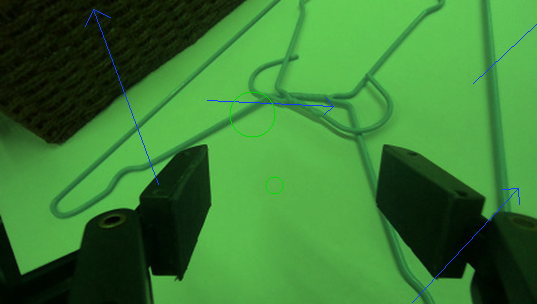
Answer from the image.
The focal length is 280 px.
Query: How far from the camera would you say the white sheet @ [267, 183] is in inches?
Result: About 8.2in.
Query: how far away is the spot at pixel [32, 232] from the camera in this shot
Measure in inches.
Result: 9.2in or so.
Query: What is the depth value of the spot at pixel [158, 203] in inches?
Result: Estimated at 2.7in.
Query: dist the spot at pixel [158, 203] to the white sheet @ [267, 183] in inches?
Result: Estimated: 5.6in.
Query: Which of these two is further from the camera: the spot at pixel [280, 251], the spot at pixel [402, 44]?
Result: The spot at pixel [402, 44] is the farther one.
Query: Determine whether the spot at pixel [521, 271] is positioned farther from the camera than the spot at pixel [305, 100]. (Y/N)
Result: N
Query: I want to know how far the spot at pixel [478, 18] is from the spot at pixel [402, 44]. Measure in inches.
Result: Looks like 2.8in.
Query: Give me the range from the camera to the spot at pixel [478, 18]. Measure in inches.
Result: 9.8in.
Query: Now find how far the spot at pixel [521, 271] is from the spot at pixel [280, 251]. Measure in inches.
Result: I'd say 5.6in.
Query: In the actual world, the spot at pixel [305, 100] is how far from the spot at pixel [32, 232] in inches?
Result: About 10.3in apart.
